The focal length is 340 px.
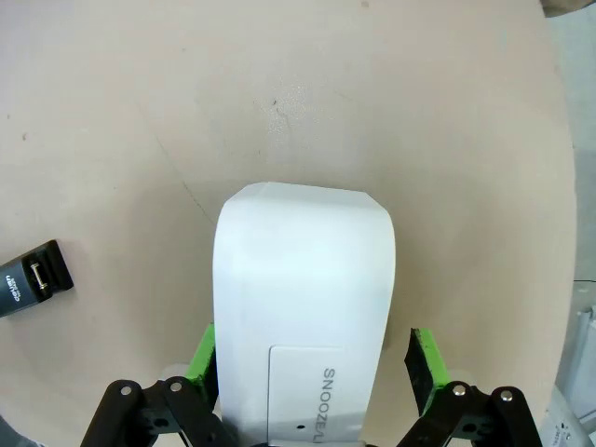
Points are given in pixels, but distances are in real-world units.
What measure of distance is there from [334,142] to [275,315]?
0.287 feet

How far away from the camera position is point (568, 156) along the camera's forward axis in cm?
13.0

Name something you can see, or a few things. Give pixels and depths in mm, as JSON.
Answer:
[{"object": "small white box", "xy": [303, 280], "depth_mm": 82}]

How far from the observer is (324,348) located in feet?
0.282

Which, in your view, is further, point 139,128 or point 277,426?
point 139,128

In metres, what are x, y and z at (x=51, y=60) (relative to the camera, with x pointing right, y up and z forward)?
(-0.148, 0.101, 0.144)

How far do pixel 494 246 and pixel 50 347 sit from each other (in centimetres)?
30.7

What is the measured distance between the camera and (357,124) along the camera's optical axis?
14.0 centimetres

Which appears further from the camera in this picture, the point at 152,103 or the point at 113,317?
the point at 113,317

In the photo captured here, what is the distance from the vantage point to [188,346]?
179 millimetres

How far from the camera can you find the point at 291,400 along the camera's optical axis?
89 millimetres

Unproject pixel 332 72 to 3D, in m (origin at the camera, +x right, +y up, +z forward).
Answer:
(0.015, 0.069, 0.135)

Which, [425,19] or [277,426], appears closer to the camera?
[277,426]

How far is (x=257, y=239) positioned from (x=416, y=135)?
0.095 meters

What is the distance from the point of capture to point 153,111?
14.7 centimetres

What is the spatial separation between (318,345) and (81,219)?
158 millimetres

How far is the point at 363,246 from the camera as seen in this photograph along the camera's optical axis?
86mm

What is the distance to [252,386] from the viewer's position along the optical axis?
89mm
